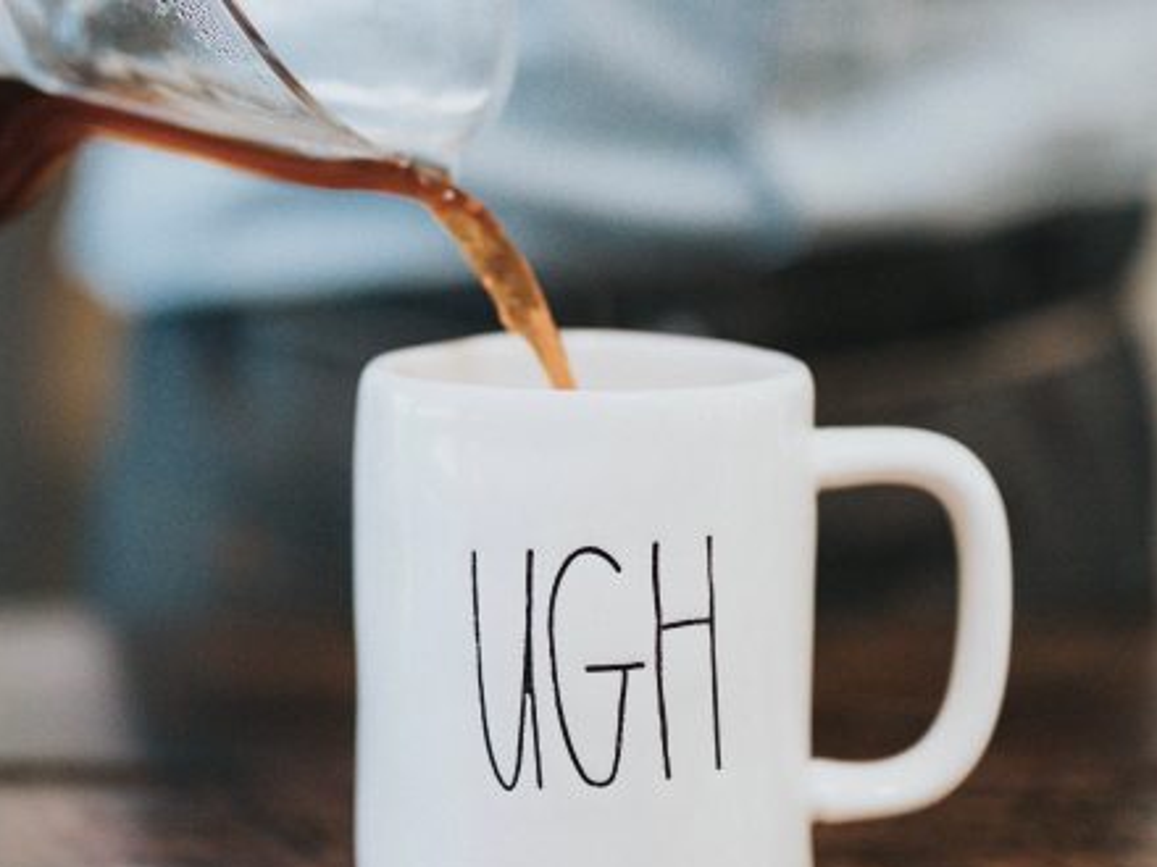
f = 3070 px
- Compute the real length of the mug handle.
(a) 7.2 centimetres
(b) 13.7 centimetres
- a
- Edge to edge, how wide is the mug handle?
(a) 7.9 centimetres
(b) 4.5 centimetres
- b
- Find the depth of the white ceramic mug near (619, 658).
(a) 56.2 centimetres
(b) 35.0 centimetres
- a
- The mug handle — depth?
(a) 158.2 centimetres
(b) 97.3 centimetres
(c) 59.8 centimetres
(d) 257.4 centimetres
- c
